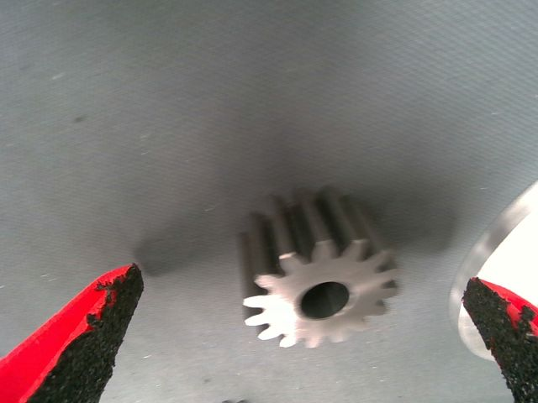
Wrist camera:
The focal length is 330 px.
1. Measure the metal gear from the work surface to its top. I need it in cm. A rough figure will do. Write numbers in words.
two centimetres
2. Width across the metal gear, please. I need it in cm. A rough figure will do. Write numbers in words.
four centimetres
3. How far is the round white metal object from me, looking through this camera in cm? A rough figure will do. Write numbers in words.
eleven centimetres
